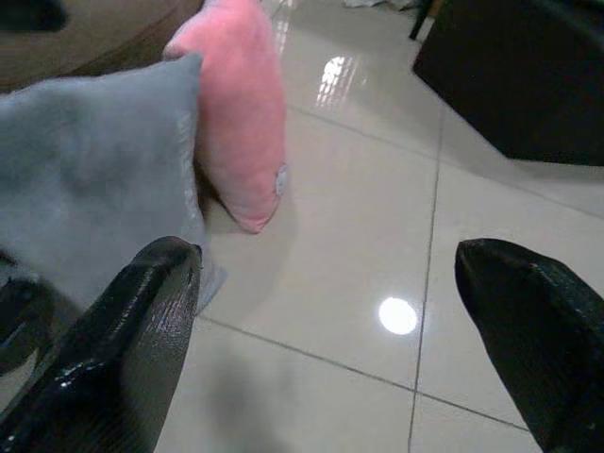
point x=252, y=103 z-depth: 532 millimeters.
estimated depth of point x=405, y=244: 773 millimeters.
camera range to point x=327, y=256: 730 millimeters.
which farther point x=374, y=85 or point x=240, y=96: Point x=374, y=85.
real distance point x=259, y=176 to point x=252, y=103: 132 millimeters.
